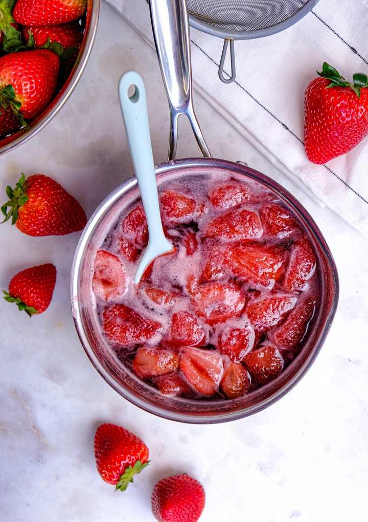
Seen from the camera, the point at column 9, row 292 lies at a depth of 52.9 centimeters.
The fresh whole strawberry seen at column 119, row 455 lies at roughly 51.6 centimeters from the camera.
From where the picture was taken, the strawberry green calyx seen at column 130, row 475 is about 51.9 centimeters away.
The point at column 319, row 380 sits 52.9 centimeters from the camera.
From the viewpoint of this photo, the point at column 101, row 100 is 52.1 centimeters away.
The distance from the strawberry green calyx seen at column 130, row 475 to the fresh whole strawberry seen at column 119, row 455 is 1.8 centimeters.
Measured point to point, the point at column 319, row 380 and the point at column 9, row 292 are 23.9 centimeters apart.
